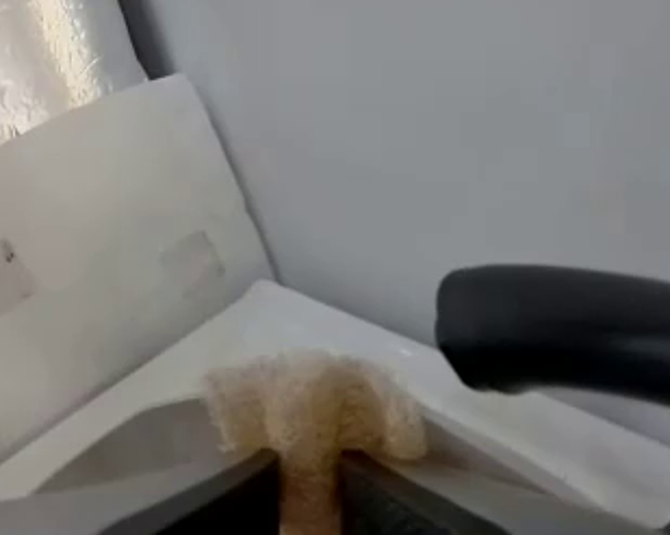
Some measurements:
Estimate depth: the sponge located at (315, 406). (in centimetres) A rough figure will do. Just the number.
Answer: 10
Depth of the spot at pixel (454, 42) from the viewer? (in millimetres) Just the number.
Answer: 130
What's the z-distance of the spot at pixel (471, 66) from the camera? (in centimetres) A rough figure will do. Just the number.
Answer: 13
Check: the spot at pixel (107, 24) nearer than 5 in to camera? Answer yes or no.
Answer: no
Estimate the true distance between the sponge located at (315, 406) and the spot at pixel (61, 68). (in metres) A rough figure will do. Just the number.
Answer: 0.41
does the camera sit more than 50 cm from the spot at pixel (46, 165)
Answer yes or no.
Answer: no
